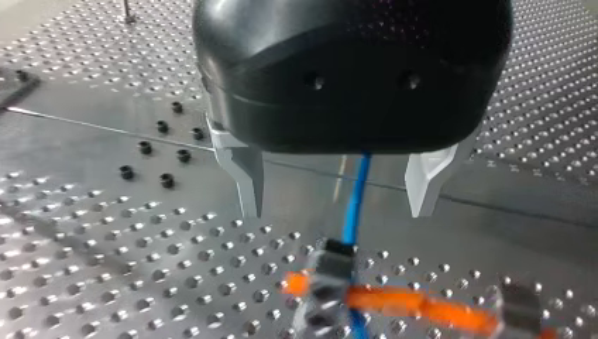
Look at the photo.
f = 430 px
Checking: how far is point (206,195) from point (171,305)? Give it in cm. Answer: The distance is about 9.0 centimetres.
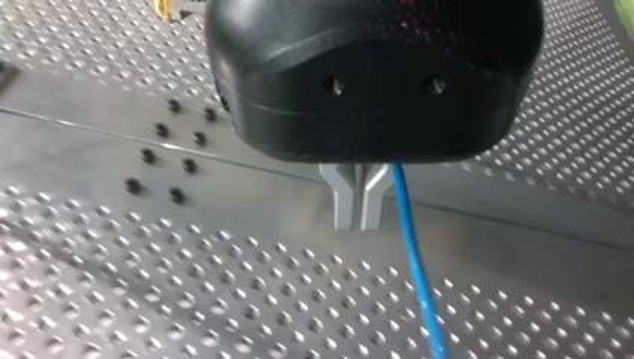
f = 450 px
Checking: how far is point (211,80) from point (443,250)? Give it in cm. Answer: The distance is about 25.3 centimetres.
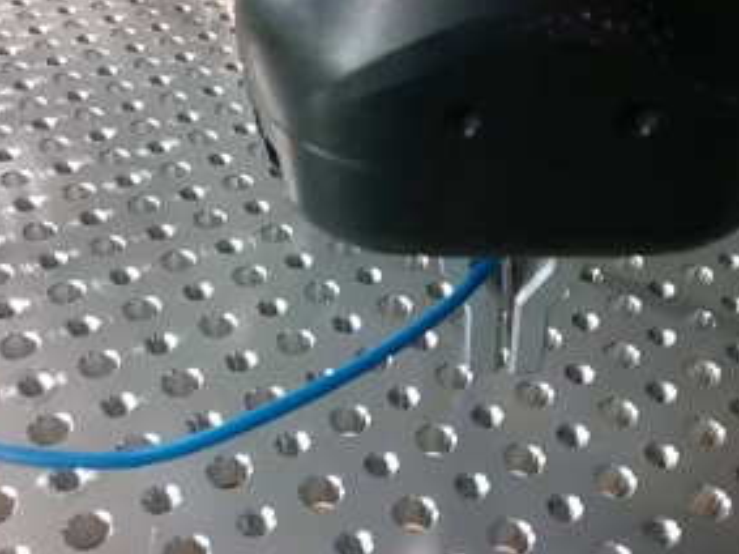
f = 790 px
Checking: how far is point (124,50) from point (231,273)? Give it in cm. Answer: The distance is about 13.6 centimetres.
